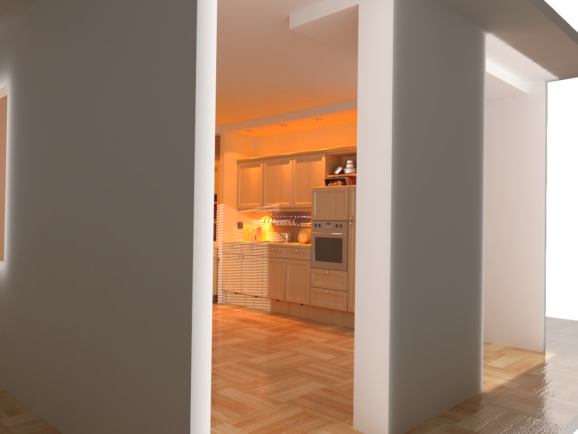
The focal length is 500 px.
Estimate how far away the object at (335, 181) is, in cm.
634.3
